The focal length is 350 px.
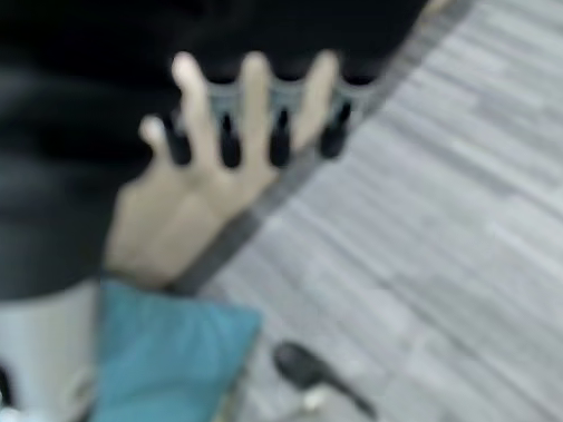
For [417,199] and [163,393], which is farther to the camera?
[417,199]

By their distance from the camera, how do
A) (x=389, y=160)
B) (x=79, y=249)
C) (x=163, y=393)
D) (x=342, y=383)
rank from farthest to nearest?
(x=389, y=160) > (x=342, y=383) > (x=163, y=393) > (x=79, y=249)

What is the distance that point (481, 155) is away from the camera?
715mm

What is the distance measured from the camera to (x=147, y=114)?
7.3 cm

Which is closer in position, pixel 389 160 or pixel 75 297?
pixel 75 297

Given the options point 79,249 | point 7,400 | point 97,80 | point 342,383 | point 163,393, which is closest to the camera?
point 97,80

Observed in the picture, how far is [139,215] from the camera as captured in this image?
18.79 inches

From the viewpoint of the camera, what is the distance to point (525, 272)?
616 millimetres

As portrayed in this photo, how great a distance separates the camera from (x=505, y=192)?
0.68 metres

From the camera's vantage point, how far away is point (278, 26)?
77 mm

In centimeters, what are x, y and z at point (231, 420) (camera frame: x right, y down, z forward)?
(-8.3, 34.5, 57.1)

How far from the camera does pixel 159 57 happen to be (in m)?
0.07

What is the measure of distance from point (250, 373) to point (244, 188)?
0.33 metres

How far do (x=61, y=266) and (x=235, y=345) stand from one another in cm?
50.2

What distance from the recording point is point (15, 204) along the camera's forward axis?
7.0 centimetres

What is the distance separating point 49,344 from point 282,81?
0.12 meters

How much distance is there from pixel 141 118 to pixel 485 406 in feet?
2.16

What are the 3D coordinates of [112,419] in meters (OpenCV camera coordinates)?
(-0.194, 0.239, 0.391)

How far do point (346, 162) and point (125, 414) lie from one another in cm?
58.0

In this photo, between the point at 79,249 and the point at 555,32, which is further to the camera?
the point at 555,32

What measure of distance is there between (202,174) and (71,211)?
0.45 metres

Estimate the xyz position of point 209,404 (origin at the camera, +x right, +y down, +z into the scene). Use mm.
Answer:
(-101, 270, 482)

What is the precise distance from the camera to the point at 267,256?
67.9 centimetres
